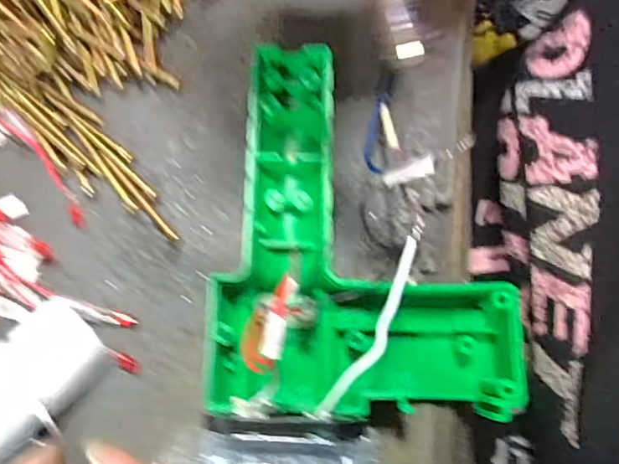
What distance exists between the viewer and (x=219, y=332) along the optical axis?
201mm

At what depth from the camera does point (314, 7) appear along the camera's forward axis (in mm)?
278

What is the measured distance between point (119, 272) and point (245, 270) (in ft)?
0.214

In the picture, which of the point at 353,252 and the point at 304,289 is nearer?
the point at 304,289

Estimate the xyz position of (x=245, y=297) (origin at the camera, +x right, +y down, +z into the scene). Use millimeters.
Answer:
(-27, 27, 218)

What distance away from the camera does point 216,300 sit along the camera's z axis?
0.206m

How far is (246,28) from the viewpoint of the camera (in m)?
0.271

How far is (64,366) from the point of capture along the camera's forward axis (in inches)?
7.95

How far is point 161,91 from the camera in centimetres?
25.7

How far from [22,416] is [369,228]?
161mm

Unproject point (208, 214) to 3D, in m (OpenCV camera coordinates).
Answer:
(-0.047, -0.008, 0.245)

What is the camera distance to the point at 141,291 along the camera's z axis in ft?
0.764

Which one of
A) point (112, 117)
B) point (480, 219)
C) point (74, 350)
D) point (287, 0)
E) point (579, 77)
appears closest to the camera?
point (74, 350)

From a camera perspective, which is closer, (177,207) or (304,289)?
(304,289)

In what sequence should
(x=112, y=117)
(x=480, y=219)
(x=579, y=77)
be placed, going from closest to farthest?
(x=579, y=77)
(x=112, y=117)
(x=480, y=219)

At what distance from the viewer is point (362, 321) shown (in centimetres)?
22.2

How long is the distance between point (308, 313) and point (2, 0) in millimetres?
202

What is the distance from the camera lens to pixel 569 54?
0.240m

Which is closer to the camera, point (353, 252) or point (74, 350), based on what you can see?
point (74, 350)

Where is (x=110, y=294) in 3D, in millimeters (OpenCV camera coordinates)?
(-88, 28, 232)

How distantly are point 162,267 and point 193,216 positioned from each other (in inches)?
1.08

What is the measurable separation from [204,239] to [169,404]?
72 millimetres

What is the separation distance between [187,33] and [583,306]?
0.218 m
